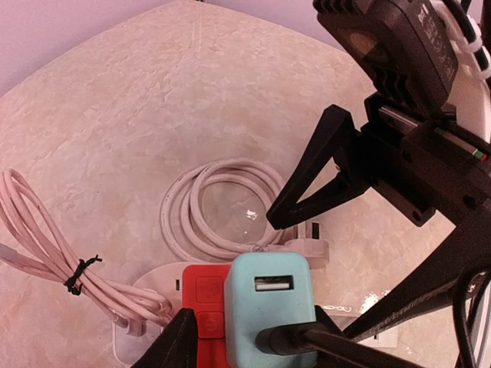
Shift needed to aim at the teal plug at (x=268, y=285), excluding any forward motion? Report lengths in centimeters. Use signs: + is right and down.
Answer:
(0.6, -2.4)
